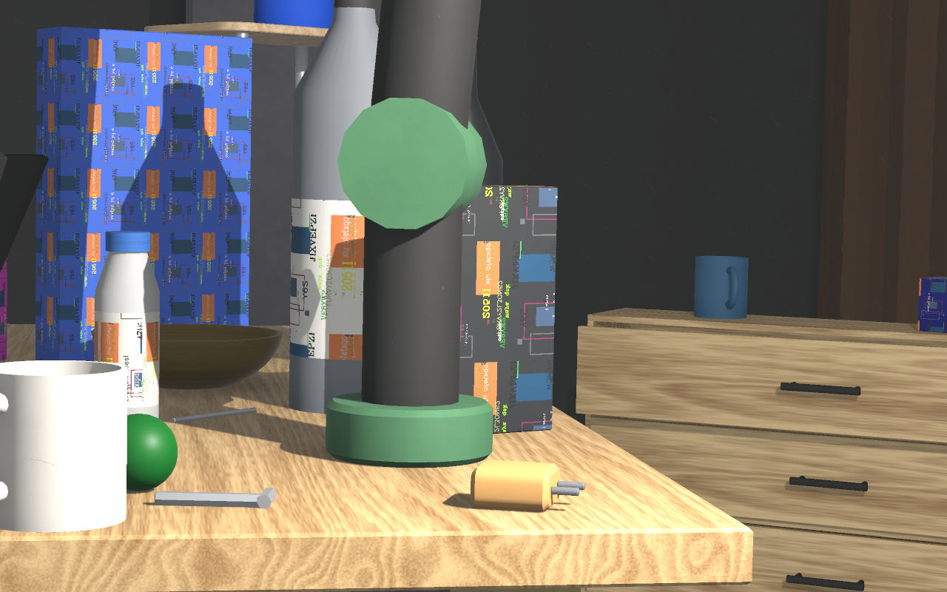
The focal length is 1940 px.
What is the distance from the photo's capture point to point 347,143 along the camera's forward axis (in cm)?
117.1

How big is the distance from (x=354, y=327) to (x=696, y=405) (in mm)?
1447

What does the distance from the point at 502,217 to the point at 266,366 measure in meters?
0.461

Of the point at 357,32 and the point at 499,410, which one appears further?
the point at 357,32

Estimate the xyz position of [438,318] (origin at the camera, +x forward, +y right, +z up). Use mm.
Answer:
(1192, -22, -14)

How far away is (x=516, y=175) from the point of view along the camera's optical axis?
4889 millimetres

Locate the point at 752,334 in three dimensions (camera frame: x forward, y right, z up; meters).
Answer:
(2.991, 0.430, -0.060)

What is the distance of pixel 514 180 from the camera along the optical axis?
4888 millimetres

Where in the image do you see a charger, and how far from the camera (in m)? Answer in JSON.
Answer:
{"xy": [519, 485], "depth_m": 1.033}

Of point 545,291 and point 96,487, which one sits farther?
point 545,291

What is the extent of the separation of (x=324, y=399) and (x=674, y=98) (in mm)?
3713

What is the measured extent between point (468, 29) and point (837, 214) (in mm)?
4045

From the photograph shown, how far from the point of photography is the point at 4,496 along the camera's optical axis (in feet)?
3.134

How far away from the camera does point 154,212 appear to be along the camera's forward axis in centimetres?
165.4

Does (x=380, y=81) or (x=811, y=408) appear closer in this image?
(x=380, y=81)

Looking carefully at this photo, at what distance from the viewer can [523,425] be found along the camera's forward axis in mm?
1339

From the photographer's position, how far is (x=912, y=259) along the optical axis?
4.785m

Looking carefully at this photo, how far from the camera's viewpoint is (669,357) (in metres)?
2.801

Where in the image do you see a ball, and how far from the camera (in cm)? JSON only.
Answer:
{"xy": [149, 452], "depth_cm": 105.5}
